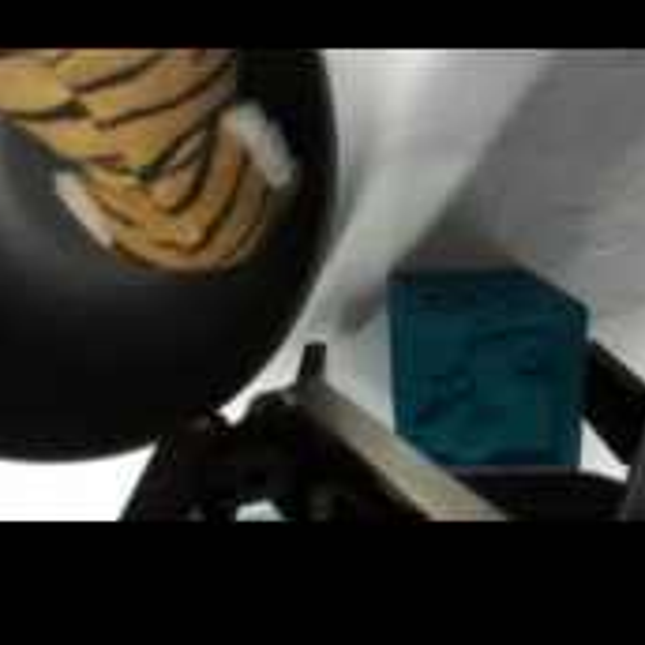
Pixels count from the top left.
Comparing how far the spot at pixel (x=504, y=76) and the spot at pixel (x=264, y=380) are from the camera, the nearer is the spot at pixel (x=504, y=76).
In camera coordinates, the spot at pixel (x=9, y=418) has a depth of fifteen centimetres.
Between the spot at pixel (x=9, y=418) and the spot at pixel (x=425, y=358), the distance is thirteen centimetres.
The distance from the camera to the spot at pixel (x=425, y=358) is thirteen centimetres.
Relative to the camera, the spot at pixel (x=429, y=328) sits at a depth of thirteen centimetres.
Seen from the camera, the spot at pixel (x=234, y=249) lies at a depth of thirteen centimetres.
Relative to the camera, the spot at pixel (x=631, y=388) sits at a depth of eleven centimetres.
